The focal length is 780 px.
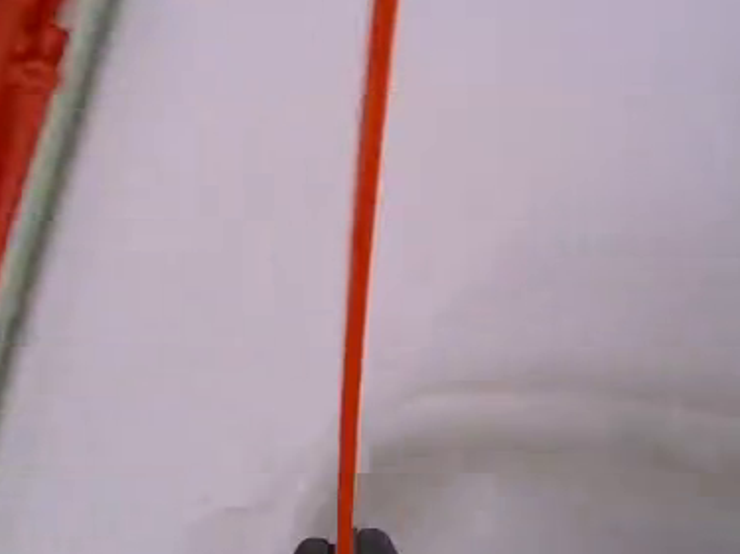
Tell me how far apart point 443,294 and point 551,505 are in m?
0.063

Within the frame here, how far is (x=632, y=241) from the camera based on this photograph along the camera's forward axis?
0.659 feet

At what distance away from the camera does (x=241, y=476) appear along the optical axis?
0.232 metres

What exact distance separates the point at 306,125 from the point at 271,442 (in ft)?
0.325

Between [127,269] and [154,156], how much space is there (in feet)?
0.131

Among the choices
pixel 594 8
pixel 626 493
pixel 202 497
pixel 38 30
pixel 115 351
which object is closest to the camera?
pixel 626 493

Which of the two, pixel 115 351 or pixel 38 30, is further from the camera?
pixel 38 30

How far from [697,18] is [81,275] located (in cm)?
20.9

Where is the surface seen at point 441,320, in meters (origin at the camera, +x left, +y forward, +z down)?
(-0.020, 0.217, 0.012)

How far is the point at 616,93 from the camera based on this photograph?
209 millimetres

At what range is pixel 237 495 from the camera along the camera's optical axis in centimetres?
23.1

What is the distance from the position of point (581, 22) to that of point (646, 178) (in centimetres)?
4.9

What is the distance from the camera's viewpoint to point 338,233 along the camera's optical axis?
0.767 ft

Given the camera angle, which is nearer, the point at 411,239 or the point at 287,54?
the point at 411,239

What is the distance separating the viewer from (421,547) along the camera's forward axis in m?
0.204

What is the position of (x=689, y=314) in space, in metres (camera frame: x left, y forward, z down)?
(-0.079, 0.193, 0.009)

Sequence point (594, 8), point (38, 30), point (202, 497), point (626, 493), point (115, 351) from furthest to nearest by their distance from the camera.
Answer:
point (38, 30)
point (115, 351)
point (202, 497)
point (594, 8)
point (626, 493)

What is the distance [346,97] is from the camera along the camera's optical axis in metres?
0.241

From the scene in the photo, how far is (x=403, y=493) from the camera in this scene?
210mm

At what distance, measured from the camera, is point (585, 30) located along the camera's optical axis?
0.216 meters

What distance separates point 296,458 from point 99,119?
14.5 cm

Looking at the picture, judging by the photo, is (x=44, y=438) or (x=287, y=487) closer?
(x=287, y=487)

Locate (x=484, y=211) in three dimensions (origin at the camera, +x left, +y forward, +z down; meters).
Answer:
(-0.032, 0.217, -0.018)
